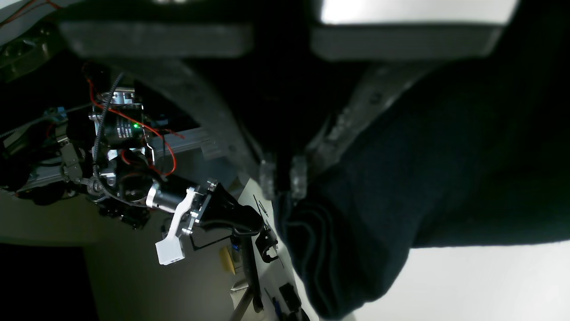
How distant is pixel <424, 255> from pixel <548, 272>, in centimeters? Approximately 8.0 centimeters.
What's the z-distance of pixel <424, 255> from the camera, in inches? It's about 7.5 inches away.
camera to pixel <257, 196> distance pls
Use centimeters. Its depth is about 71.8 centimeters.
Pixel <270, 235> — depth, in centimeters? Looks like 67.5 centimeters.
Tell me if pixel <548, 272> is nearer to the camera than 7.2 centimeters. No
